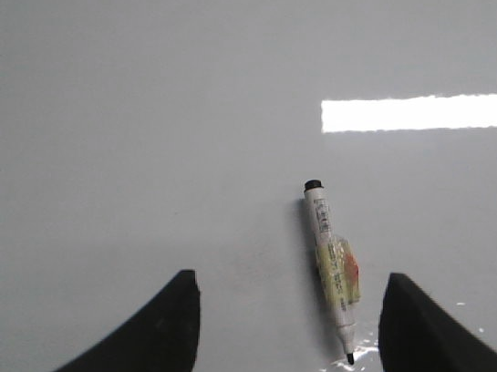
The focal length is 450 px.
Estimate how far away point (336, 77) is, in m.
0.394
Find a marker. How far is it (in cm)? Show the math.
Location: (335, 259)
Edges: (318, 181), (353, 337)
Size in pixels = √((353 − 318)² + (337 − 181)²) = 160 px
Real size ≈ 11.3 cm
Distance = focal length × real size / size in pixels = 450 × 11.3 / 160 = 31.8 cm
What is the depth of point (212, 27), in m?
0.406
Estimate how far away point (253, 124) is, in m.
0.379
